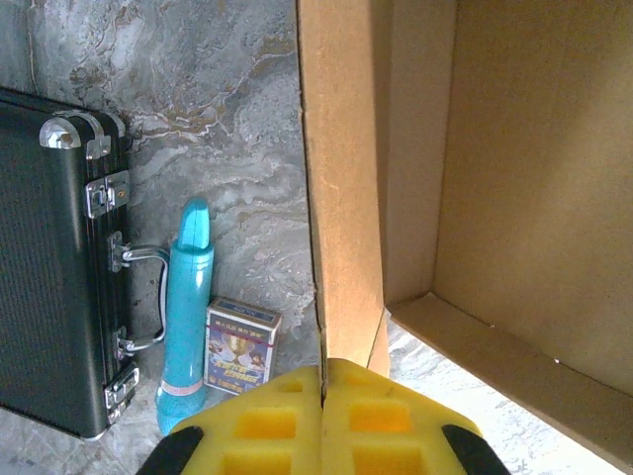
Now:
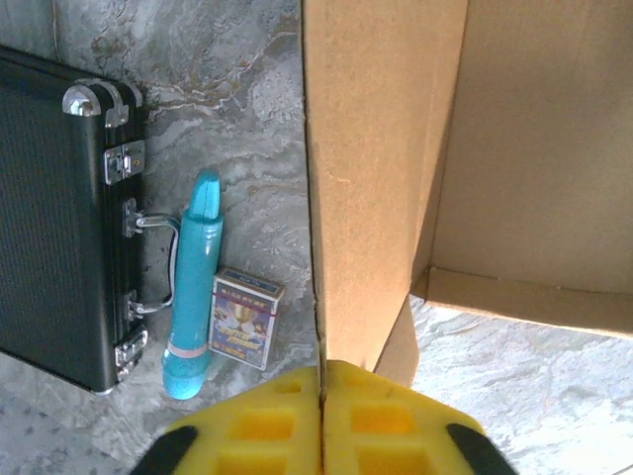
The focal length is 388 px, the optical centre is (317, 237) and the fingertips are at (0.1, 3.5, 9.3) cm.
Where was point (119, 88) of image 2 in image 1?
[99, 119]
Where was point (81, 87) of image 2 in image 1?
[59, 119]
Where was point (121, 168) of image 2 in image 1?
[104, 201]
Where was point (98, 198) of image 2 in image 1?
[81, 233]
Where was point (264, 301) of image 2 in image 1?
[261, 331]
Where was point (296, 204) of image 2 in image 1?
[289, 229]
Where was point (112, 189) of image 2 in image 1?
[95, 223]
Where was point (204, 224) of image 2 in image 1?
[194, 254]
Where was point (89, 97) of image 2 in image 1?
[68, 129]
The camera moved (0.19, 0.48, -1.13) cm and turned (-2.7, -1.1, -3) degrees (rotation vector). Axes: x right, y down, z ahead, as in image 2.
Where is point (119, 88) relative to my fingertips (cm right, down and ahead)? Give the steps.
Match in image 1: (99, 119)
Lens distortion: small
Corrected for the turn = (99, 119) rotated by (2.7, 1.1, 3) degrees = (112, 89)
Parallax in x = 112 - 119 = -7 px, too small to triangulate
Depth ~ 26.9 cm
Right of the camera ~ -14.0 cm
Down from the camera ~ -10.5 cm
Offset = (right, down, depth) - fingertips = (-14.0, -10.5, 26.9) - (0.1, 3.5, 9.3) = (-14.1, -14.0, 17.6) cm
If I closed now, would that point be between the fingertips? no
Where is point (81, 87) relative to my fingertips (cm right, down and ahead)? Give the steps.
Match in image 1: (59, 119)
Lens distortion: small
Corrected for the turn = (59, 119) rotated by (2.7, 1.1, 3) degrees = (73, 87)
Parallax in x = 73 - 81 = -8 px, too small to triangulate
Depth ~ 24.6 cm
Right of the camera ~ -15.2 cm
Down from the camera ~ -9.7 cm
Offset = (right, down, depth) - fingertips = (-15.2, -9.7, 24.6) - (0.1, 3.5, 9.3) = (-15.3, -13.2, 15.3) cm
If I closed now, would that point be between the fingertips? no
